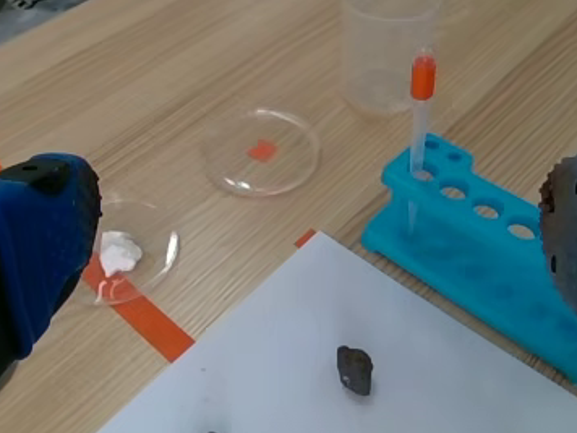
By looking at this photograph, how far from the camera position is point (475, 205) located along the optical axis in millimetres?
373

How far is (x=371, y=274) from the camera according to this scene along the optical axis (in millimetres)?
422

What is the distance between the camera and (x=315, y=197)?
469 millimetres

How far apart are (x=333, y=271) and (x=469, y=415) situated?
0.12 m

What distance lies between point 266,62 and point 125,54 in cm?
13.5

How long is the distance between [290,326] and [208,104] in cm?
22.8

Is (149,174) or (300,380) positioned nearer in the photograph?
(300,380)

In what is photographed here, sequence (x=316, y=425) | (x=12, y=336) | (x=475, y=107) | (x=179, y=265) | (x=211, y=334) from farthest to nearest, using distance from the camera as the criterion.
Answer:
(x=475, y=107), (x=179, y=265), (x=211, y=334), (x=316, y=425), (x=12, y=336)

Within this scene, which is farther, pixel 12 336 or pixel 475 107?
pixel 475 107

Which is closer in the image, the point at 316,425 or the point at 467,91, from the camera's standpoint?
the point at 316,425

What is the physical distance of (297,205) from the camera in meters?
0.46

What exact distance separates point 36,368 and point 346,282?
198 mm

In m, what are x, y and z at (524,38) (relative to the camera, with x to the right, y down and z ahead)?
(0.222, -0.168, 0.599)

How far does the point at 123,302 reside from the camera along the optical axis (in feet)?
1.34

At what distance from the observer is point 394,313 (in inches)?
15.88

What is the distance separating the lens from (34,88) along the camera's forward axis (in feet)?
1.83

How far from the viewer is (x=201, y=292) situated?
41.5cm

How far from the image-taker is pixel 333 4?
644mm

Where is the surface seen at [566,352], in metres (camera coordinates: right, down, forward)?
(0.155, 0.076, 0.366)

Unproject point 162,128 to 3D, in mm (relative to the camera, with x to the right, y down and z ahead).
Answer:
(-104, -72, 520)

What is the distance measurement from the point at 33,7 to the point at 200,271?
6.097 ft

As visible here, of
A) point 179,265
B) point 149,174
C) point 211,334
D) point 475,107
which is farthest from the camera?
point 475,107

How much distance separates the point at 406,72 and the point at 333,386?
254mm
